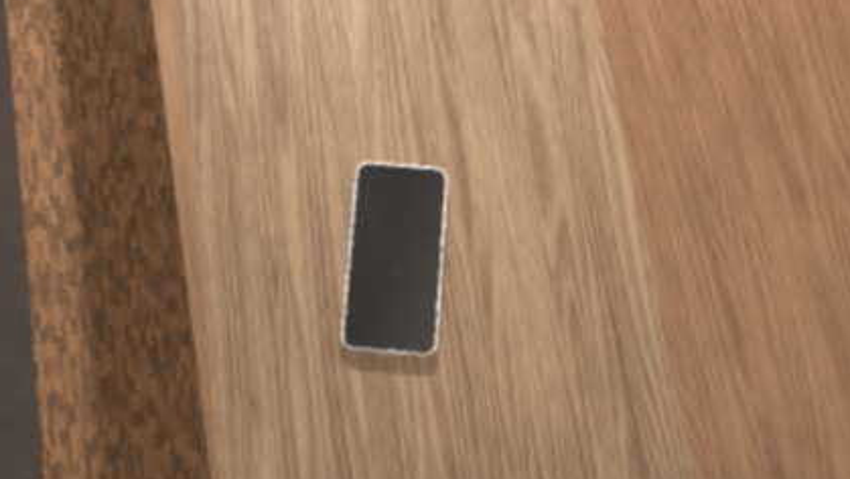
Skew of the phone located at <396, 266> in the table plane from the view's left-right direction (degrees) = 86 deg
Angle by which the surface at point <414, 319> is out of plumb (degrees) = 90 deg
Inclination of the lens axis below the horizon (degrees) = 73 deg
